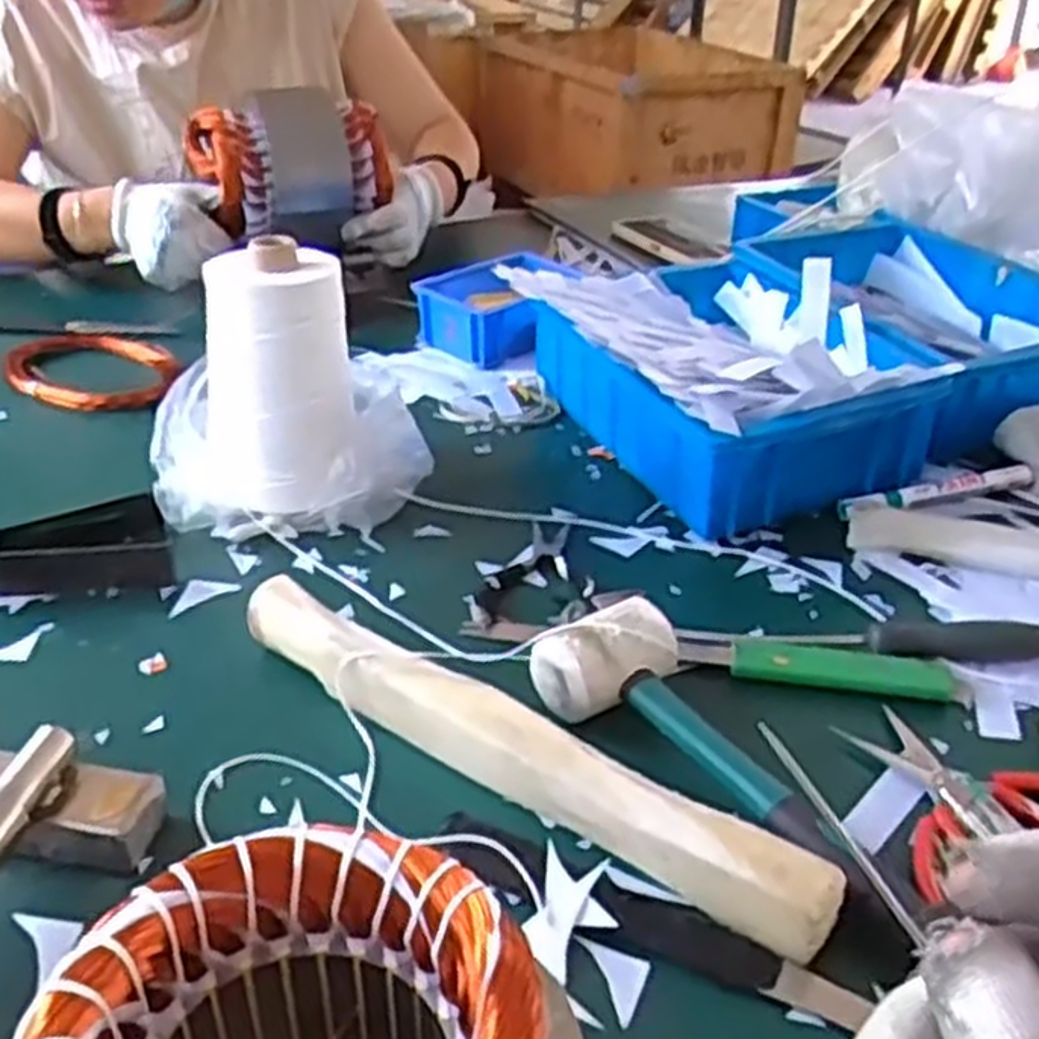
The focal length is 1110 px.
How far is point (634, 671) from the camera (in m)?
0.527
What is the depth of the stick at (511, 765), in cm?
54.6
